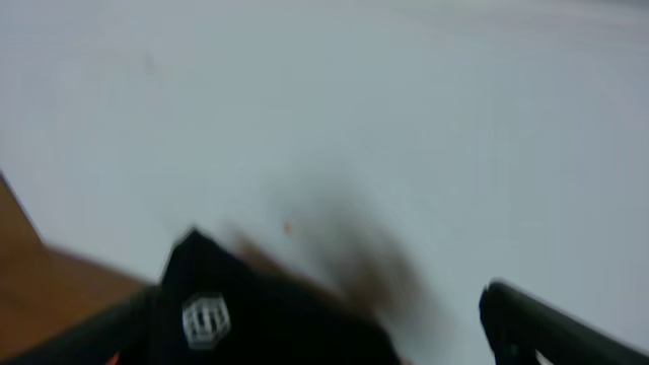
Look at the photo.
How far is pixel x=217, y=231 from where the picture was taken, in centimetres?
~31.3 cm
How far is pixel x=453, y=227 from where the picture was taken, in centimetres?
~23.0 cm
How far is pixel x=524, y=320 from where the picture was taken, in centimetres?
~7.5 cm
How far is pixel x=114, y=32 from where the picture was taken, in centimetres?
~23.2 cm
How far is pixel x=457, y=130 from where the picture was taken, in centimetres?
~19.5 cm
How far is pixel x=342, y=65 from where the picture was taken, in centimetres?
~19.6 cm
